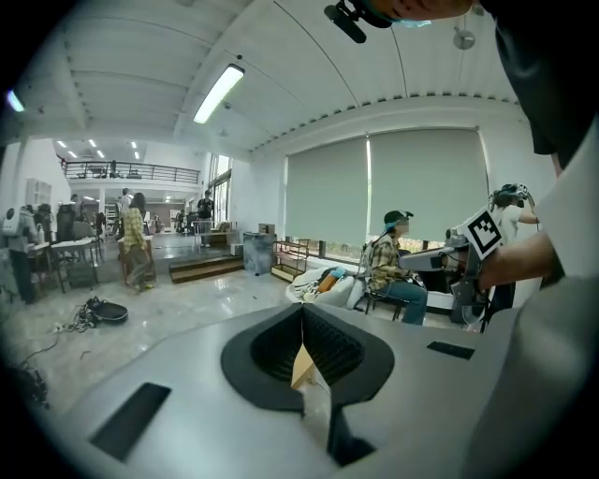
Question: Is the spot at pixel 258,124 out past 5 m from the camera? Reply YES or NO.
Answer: NO

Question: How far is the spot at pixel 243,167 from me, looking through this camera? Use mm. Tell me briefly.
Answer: Measured from the camera, the spot at pixel 243,167 is 3822 mm away.

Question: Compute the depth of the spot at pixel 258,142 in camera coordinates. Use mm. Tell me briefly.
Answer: Seen from the camera, the spot at pixel 258,142 lies at a depth of 2981 mm.

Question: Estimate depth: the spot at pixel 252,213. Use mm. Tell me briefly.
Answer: The z-distance from the camera to the spot at pixel 252,213 is 3660 mm.

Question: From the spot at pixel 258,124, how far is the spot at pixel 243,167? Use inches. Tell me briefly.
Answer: Straight-line distance, the spot at pixel 258,124 to the spot at pixel 243,167: 70 in.

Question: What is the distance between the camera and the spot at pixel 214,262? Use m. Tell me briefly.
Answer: From where the picture was taken, the spot at pixel 214,262 is about 2.81 m away.

